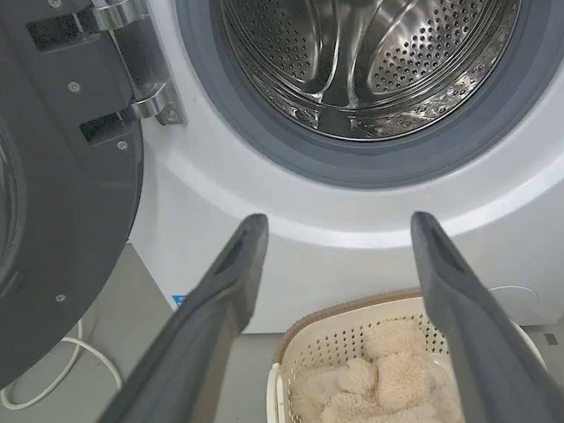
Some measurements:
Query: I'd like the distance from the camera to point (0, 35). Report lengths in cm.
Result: about 24.7 centimeters
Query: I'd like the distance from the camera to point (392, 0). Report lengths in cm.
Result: about 60.9 centimeters
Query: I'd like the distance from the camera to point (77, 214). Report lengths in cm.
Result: about 32.9 centimeters
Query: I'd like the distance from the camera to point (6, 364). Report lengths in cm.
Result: about 35.6 centimeters
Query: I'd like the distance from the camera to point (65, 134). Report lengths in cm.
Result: about 29.5 centimeters
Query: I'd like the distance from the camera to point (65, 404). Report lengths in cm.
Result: about 61.9 centimeters
